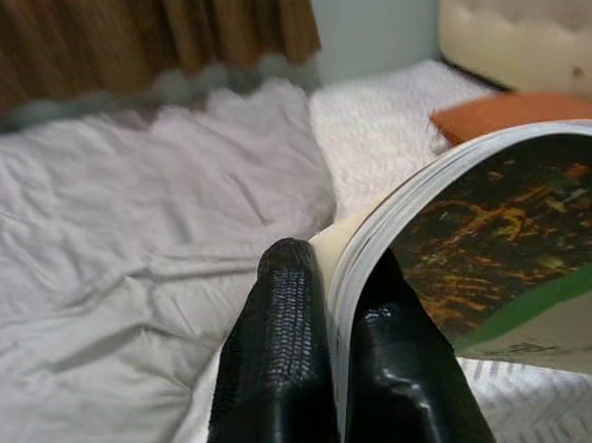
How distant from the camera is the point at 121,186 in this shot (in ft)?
2.778

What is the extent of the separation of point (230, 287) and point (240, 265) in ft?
0.126

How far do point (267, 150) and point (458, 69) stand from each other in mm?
613

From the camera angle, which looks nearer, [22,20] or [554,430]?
[554,430]

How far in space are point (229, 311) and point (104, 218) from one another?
38.1 cm

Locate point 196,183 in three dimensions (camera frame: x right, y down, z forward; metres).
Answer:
(-0.194, -0.073, 0.810)

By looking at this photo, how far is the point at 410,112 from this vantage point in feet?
3.150

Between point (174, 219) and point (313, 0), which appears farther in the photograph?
point (313, 0)

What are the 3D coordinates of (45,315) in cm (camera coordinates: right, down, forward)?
(-32.8, 12.3, 54.2)

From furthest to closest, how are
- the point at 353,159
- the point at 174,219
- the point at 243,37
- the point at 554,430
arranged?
1. the point at 243,37
2. the point at 353,159
3. the point at 174,219
4. the point at 554,430

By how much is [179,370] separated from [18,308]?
1.014 ft

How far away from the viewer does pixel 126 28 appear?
947mm

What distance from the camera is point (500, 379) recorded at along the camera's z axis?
43.8 centimetres

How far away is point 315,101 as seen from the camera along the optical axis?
1109mm

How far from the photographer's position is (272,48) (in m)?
1.114

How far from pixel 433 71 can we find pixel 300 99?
0.381m

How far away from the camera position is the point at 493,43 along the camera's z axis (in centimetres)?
93.2

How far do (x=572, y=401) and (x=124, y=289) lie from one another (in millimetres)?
520

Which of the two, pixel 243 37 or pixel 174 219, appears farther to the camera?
pixel 243 37

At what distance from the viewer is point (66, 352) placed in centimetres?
46.7

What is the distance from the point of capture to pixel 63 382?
43.2cm

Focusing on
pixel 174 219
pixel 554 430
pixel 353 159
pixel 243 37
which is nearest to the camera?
pixel 554 430

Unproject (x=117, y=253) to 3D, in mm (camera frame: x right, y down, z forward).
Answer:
(-284, 51, 662)
